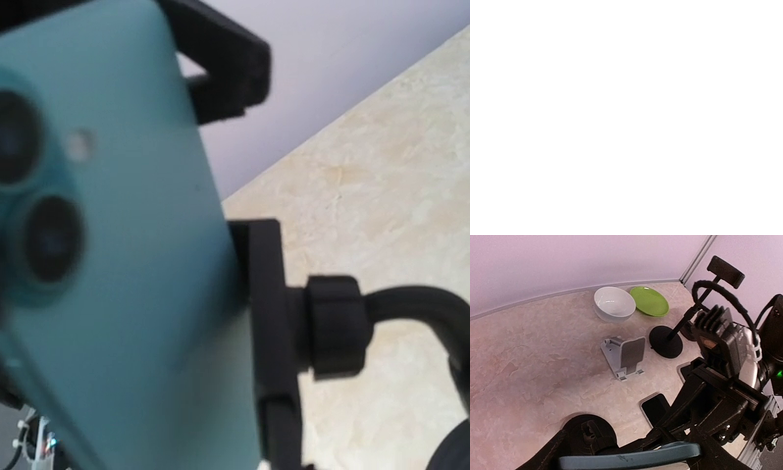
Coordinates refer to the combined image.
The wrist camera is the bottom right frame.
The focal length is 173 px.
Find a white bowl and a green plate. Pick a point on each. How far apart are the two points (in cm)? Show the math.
White bowl: pixel (614, 303), depth ≈ 50.3 cm
Green plate: pixel (649, 301), depth ≈ 59.5 cm
Difference across the image ≈ 12.4 cm
Depth difference = 59.5 - 50.3 = 9.2 cm
Distance = sqrt(difference across the image^2 + depth difference^2) = sqrt(12.4^2 + 9.2^2) = 15.4 cm
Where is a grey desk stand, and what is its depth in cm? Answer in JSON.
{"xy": [625, 356], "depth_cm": 36.6}
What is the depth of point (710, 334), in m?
0.103
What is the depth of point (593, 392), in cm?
37.1
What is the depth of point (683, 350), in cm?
53.3
